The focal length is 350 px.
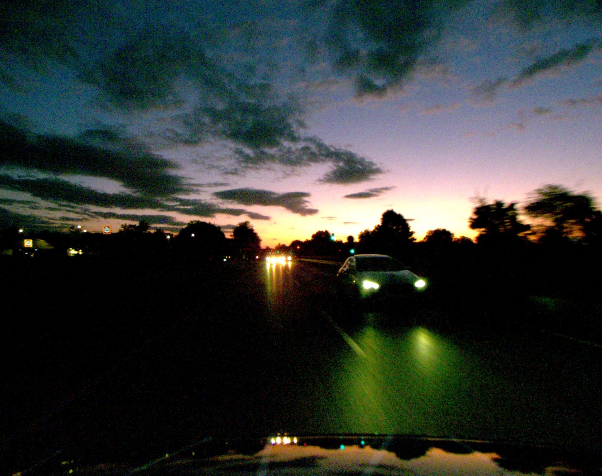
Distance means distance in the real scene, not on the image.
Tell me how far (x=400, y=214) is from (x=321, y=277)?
6301 cm

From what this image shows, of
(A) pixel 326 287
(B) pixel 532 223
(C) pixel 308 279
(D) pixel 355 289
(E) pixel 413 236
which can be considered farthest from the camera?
(E) pixel 413 236

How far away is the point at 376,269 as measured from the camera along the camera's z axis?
1328 centimetres

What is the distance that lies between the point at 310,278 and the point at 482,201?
68.6 ft

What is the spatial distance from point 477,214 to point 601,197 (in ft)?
35.4

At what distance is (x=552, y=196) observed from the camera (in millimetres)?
28274

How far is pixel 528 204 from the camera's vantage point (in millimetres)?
29500

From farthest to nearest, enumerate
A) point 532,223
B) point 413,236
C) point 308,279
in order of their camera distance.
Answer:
point 413,236
point 532,223
point 308,279

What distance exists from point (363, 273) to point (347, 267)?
1069 millimetres

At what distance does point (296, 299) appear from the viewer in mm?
12596

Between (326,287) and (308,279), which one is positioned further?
(308,279)

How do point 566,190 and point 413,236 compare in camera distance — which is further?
point 413,236

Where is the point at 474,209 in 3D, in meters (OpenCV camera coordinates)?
(17.07, -2.55, 35.73)

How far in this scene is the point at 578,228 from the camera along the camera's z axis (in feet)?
89.1

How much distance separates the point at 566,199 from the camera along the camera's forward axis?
2734 centimetres

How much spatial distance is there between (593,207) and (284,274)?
22.0 metres

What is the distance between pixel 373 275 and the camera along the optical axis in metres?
11.5

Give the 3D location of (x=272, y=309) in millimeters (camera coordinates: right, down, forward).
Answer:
(-788, 2201, 10506)

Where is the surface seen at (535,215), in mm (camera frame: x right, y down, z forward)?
(18389, -1557, 28870)

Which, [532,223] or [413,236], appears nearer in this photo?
[532,223]

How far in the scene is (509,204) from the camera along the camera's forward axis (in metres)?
34.0

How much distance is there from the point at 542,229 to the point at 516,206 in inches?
152

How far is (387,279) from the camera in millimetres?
11103
